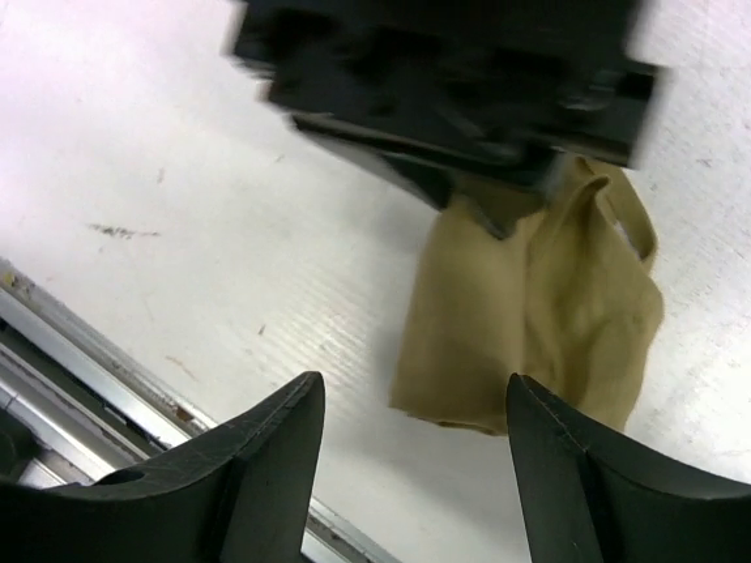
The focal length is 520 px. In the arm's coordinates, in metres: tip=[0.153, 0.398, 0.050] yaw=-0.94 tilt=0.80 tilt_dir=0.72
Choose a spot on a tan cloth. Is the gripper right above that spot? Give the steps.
Tan cloth: pixel (555, 303)
Where the gripper would land: (411, 366)
Offset right in the picture ≈ 0.049 m
Offset up in the picture ≈ 0.018 m
Picture right, in the arm's axes = (cos(yaw), sin(yaw)) = (cos(-0.94), sin(-0.94)) = (0.590, -0.808)
Picture up, in the arm's axes = (-sin(yaw), cos(yaw)) = (0.808, 0.590)
Move = offset right × picture right + offset up × picture up = 0.049 × (0.590, -0.808) + 0.018 × (0.808, 0.590) = (0.043, -0.029) m
Goal = tip + move = (0.153, 0.398) + (0.043, -0.029) = (0.196, 0.369) m
Length of the move = √(0.043² + (-0.029)²) = 0.052 m
Lined up (within 0.02 m)? 0.052 ≥ 0.02, so no
